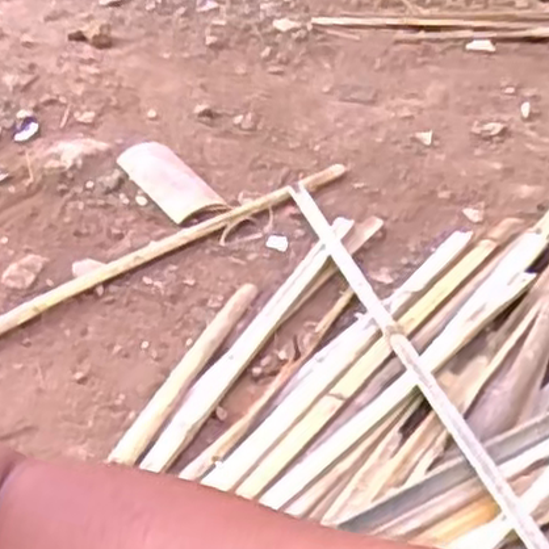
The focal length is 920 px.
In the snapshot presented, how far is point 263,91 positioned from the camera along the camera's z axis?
1647 mm

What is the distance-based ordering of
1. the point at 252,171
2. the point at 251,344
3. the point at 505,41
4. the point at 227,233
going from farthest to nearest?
the point at 505,41
the point at 252,171
the point at 227,233
the point at 251,344

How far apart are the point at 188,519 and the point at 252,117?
1329 millimetres

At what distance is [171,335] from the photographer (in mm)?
1091

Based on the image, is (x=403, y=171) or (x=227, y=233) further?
(x=403, y=171)

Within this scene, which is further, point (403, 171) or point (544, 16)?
point (544, 16)

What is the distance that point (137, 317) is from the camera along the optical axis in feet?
3.705

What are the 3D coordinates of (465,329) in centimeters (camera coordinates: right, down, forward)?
(21.5, 6.2, 106.3)

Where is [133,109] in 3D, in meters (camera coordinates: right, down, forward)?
(-0.244, -0.284, 1.571)

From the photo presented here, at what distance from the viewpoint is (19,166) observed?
4.607ft

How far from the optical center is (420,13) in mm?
1913

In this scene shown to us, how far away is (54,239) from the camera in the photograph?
1.252 meters

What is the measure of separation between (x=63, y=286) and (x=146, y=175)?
0.992 ft

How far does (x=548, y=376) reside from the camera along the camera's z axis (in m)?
1.065

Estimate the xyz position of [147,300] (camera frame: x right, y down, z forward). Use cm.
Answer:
(-16.1, 3.2, 115.4)

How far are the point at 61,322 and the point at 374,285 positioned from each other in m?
0.398

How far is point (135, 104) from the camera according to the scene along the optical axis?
1.586 meters

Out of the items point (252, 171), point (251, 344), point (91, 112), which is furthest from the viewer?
point (91, 112)

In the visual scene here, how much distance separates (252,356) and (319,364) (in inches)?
3.27

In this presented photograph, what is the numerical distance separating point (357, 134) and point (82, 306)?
593 mm

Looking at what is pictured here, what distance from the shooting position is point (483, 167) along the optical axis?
1429mm

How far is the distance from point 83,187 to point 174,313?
329 millimetres

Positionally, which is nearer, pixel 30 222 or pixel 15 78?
pixel 30 222
